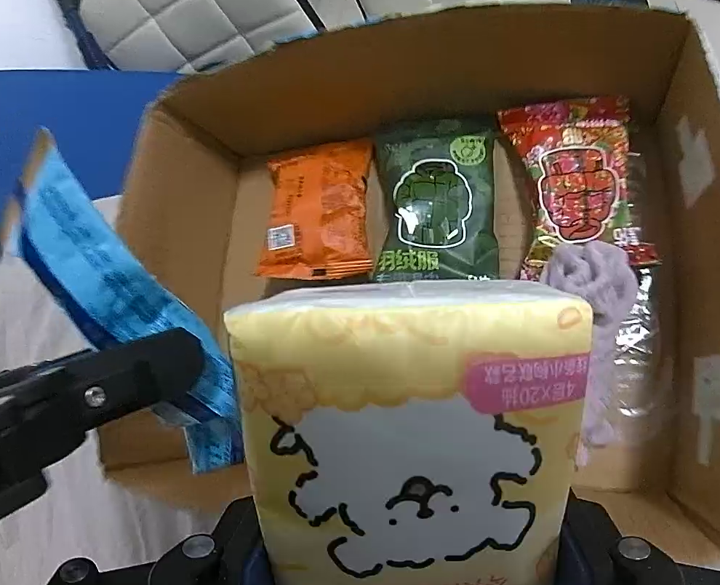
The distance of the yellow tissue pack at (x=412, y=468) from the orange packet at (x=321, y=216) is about 9.8 inches.
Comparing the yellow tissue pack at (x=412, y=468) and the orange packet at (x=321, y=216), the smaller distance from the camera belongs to the yellow tissue pack.
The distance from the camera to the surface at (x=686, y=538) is 6.0 inches.
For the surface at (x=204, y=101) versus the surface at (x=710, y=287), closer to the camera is the surface at (x=710, y=287).
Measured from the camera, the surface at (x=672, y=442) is 8.5 inches away.
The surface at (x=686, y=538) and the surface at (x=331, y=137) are 14.0 inches apart.
